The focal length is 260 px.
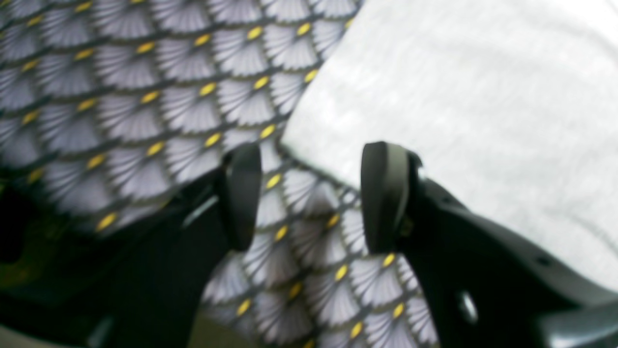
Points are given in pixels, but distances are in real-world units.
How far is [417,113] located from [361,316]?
12.0cm

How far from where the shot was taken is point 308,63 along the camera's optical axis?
0.15m

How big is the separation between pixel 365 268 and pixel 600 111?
0.644 ft

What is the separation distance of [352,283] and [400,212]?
79mm

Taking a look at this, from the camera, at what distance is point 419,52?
0.525 feet

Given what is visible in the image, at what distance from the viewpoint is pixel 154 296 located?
0.06 meters

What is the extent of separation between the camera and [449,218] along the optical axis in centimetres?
7.1

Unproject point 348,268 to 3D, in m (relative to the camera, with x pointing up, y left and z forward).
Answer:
(-0.050, -0.019, 0.144)

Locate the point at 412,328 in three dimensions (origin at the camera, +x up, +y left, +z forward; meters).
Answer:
(-0.085, -0.055, 0.147)

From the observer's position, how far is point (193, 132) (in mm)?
137

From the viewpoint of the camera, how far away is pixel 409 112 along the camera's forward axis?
15.6 centimetres

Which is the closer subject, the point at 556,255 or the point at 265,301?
the point at 265,301

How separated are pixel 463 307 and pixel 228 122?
0.421ft

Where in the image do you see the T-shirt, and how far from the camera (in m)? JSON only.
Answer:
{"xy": [459, 96], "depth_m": 0.162}

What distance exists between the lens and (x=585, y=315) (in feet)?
0.14

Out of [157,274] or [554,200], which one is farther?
[554,200]

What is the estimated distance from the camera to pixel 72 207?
0.410 feet

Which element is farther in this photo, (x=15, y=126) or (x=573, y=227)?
(x=573, y=227)
